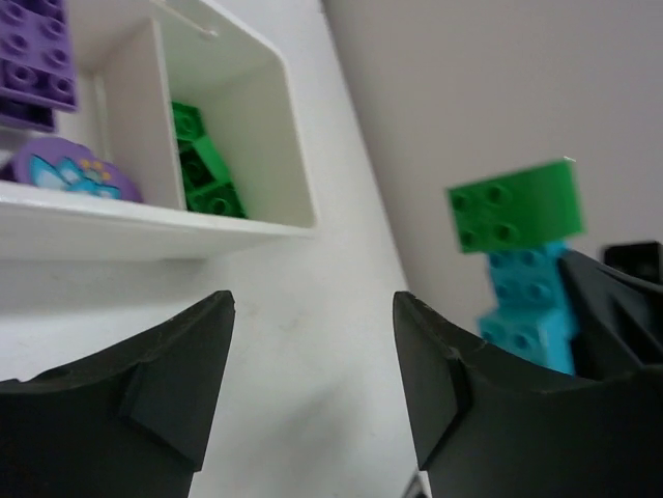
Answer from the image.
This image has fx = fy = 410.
To put the green brick at pixel [528, 208] on the opposite side of the purple brick at pixel [37, 75] in the camera's view, should it be moved left or right?
Left.
Picture this frame reflected across its horizontal center line. On which side of the green brick at pixel [528, 208], right or left, does the purple brick at pixel [37, 75] land?
Left.
